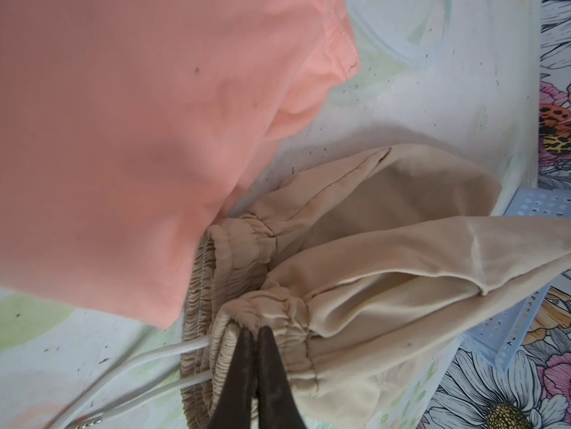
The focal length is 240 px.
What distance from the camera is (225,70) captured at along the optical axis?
102 millimetres

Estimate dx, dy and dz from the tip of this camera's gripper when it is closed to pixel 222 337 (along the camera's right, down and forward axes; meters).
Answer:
(-0.018, 0.006, 0.018)

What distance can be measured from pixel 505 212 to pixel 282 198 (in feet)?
1.990

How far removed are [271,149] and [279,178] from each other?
0.028 m

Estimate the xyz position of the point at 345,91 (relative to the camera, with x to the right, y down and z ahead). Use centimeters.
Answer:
(4.4, -8.7, 18.7)

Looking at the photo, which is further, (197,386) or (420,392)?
(420,392)

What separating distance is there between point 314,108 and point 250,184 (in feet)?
0.208

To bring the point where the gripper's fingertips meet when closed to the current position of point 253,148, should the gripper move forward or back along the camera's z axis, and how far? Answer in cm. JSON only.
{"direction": "forward", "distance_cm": 2.4}

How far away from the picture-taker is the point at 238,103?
0.352 feet

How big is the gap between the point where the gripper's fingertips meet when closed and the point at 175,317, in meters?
0.049

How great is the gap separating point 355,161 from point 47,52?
0.588 feet

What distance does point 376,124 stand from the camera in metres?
0.221

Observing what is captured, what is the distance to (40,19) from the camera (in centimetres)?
6.7

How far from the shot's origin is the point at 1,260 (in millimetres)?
68

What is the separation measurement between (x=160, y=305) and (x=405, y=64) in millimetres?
257

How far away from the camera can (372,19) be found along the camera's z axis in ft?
0.602

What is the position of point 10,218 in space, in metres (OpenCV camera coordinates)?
(-0.088, 0.001, 0.066)

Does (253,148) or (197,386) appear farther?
(197,386)

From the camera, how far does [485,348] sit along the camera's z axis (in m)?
0.486

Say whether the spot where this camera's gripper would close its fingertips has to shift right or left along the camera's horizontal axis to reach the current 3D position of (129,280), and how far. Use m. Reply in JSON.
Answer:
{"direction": "left", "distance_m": 0.054}

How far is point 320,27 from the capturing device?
124mm

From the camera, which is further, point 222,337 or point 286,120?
point 286,120

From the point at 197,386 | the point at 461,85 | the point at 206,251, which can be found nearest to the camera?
the point at 206,251

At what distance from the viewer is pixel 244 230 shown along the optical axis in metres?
0.139

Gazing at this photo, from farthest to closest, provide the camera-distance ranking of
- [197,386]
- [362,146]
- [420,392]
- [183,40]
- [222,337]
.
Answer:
1. [420,392]
2. [362,146]
3. [197,386]
4. [222,337]
5. [183,40]

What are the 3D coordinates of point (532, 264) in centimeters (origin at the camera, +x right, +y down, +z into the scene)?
(16.0, 3.0, 18.1)

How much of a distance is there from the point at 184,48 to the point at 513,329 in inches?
24.42
